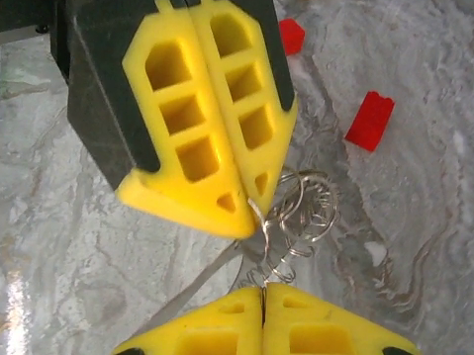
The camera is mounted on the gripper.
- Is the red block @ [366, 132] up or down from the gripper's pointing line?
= down
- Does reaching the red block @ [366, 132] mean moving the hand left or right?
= right
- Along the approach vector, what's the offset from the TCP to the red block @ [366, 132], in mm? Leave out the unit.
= 288
